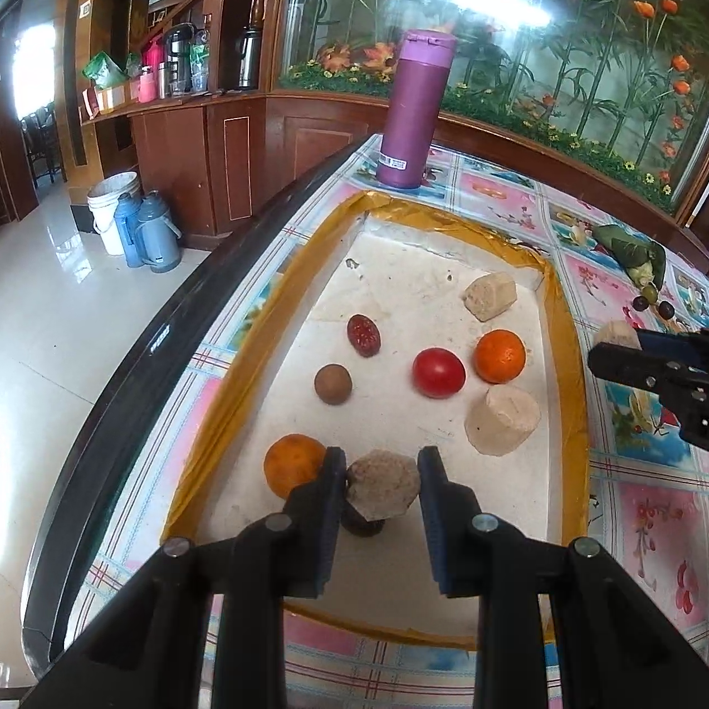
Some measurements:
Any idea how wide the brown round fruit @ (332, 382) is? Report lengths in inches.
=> 0.8 in
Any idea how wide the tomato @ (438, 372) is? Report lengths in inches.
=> 1.3 in
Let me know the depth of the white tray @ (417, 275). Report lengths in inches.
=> 10.9 in
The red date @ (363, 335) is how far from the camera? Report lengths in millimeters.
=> 213 mm
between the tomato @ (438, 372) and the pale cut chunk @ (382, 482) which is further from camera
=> The tomato
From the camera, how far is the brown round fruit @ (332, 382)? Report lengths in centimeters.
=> 18.2 cm
